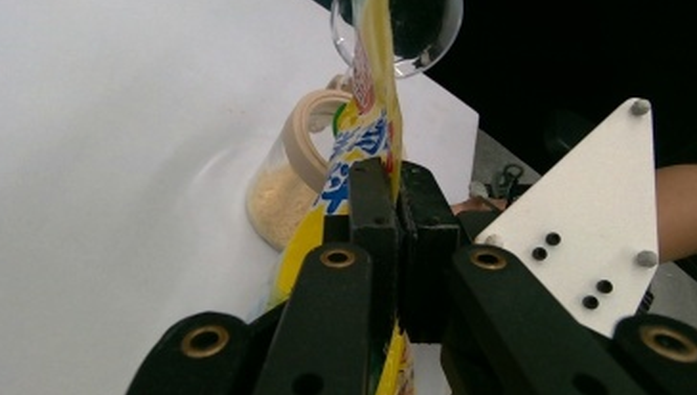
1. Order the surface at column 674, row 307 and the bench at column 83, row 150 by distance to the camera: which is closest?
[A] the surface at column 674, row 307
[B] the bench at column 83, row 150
[B] the bench at column 83, row 150
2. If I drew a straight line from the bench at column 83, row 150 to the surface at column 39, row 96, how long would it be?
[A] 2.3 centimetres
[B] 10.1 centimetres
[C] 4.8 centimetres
[C] 4.8 centimetres
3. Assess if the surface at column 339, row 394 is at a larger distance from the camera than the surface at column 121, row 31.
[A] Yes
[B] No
[B] No
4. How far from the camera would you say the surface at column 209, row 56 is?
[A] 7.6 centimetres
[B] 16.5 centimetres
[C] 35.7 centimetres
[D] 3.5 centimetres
[C] 35.7 centimetres
